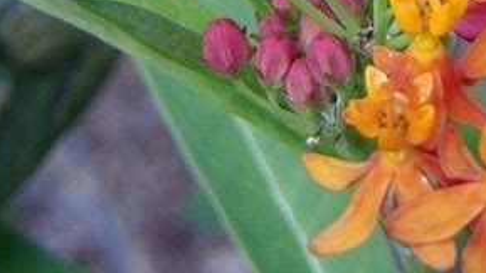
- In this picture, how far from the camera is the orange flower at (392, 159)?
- I'd say 17.0 cm.
